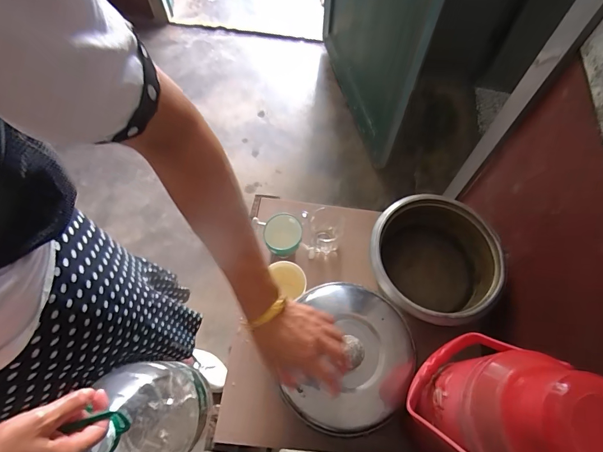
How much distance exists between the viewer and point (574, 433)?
0.311 m

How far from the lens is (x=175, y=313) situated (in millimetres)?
842

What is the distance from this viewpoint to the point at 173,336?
32.77 inches

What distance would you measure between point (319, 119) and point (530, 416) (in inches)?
58.61

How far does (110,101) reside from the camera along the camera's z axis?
9.88 inches

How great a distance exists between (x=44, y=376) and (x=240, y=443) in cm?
34.3

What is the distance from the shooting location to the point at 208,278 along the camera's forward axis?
1.357 m

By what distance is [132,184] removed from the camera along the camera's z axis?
143.6cm

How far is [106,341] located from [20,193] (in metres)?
0.302

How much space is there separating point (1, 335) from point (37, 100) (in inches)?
10.70

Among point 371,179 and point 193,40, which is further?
point 193,40

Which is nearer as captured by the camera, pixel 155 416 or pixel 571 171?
pixel 571 171

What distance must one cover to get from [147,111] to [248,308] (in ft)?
0.782

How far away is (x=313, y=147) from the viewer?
1.591m

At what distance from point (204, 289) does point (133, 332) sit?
71.0cm

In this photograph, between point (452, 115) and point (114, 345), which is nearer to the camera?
point (114, 345)

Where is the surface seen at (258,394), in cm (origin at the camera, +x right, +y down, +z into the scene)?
(-7.8, 31.0, 68.8)

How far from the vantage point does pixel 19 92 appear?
7.94 inches

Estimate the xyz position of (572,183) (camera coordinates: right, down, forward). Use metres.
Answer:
(0.411, -0.064, 0.538)

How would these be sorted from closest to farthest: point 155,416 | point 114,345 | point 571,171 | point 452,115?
point 571,171
point 114,345
point 155,416
point 452,115

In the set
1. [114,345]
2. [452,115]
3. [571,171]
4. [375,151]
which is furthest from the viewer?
[452,115]

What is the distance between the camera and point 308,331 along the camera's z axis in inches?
17.44

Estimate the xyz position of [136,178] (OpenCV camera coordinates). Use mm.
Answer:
(-612, -179, 1419)
